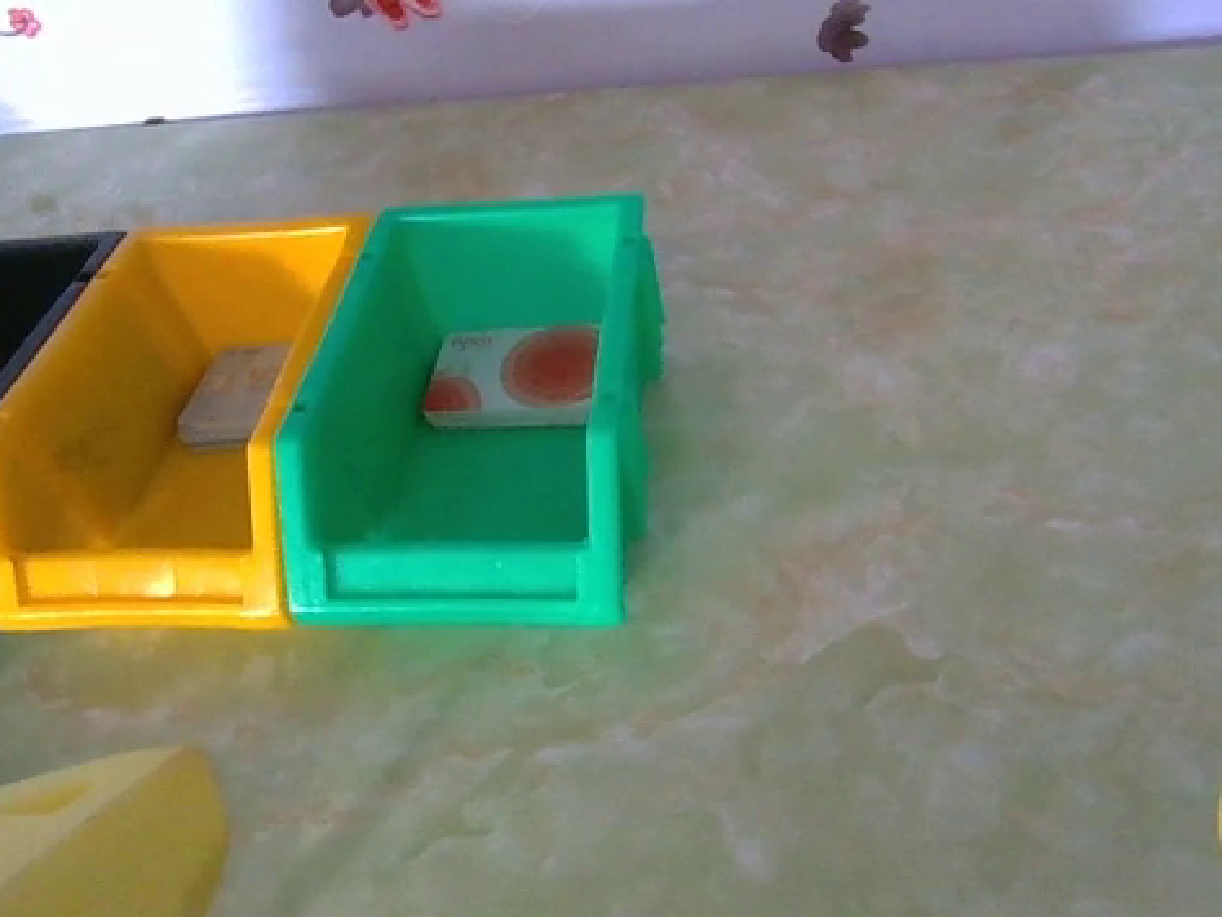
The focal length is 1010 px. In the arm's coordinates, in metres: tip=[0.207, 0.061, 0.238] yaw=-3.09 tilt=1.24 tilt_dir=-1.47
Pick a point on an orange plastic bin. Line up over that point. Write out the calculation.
Orange plastic bin: at (107, 523)
Going straight down, the gripper lands: below the picture
Error right in the picture ≈ -0.283 m
Error up in the picture ≈ 0.224 m
Picture right, in the arm's axes = (cos(yaw), sin(yaw)) = (cos(-3.09), sin(-3.09)) = (-0.999, -0.052)
Picture up, in the arm's axes = (-sin(yaw), cos(yaw)) = (0.052, -0.999)
Move = error right × picture right + error up × picture up = -0.283 × (-0.999, -0.052) + 0.224 × (0.052, -0.999) = (0.294, -0.209) m
Goal = tip + move = (0.207, 0.061) + (0.294, -0.209) = (0.501, -0.148) m
Distance to move = √(0.294² + (-0.209)²) = 0.361 m
Already lined up (within 0.02 m)? 0.361 ≥ 0.02, so no
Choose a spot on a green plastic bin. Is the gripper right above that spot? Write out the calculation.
Green plastic bin: at (417, 523)
Going straight down, the gripper lands: below the picture
Error right in the picture ≈ -0.152 m
Error up in the picture ≈ 0.221 m
Picture right, in the arm's axes = (cos(yaw), sin(yaw)) = (cos(-3.09), sin(-3.09)) = (-0.999, -0.052)
Picture up, in the arm's axes = (-sin(yaw), cos(yaw)) = (0.052, -0.999)
Move = error right × picture right + error up × picture up = -0.152 × (-0.999, -0.052) + 0.221 × (0.052, -0.999) = (0.163, -0.213) m
Goal = tip + move = (0.207, 0.061) + (0.163, -0.213) = (0.370, -0.152) m
Distance to move = √(0.163² + (-0.213)²) = 0.268 m
Lined up (within 0.02 m)? 0.268 ≥ 0.02, so no
